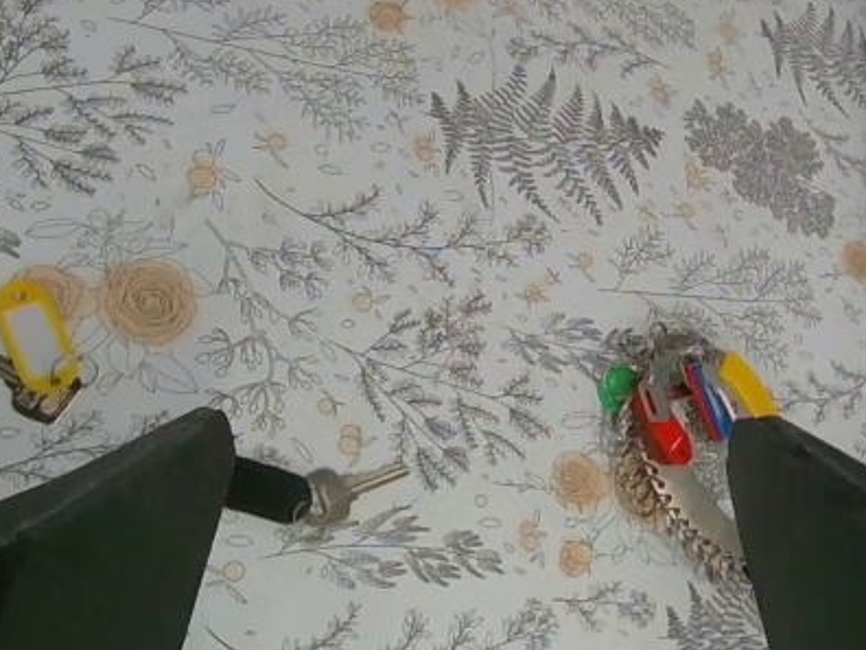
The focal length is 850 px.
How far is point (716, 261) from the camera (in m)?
0.520
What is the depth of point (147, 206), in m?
0.377
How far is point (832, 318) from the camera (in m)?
0.552
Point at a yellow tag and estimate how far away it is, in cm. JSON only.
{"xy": [33, 333], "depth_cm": 34.0}
